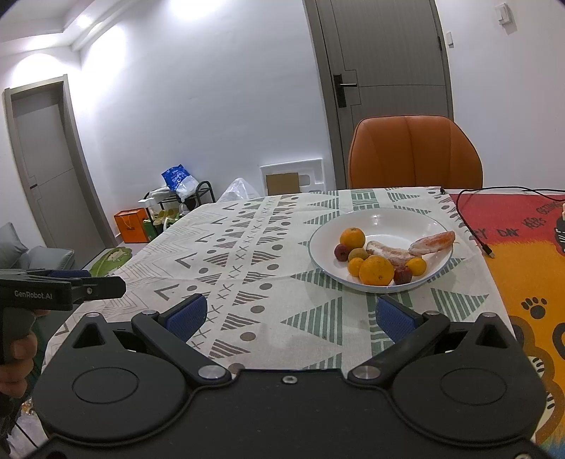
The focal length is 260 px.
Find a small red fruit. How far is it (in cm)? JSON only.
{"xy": [342, 250], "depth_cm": 37.6}
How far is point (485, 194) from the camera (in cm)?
50.8
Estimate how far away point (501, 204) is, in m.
0.453
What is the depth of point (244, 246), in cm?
47.0
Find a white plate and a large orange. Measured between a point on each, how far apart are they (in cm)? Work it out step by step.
White plate: at (397, 228), depth: about 40.9 cm
Large orange: at (375, 271), depth: about 30.0 cm
Offset in the image plane: about 9.1 cm
Depth offset = 40.9 - 30.0 = 10.9 cm
Straight-line distance = sqrt(offset in the image plane^2 + depth offset^2) = sqrt(9.1^2 + 10.9^2) = 14.2 cm
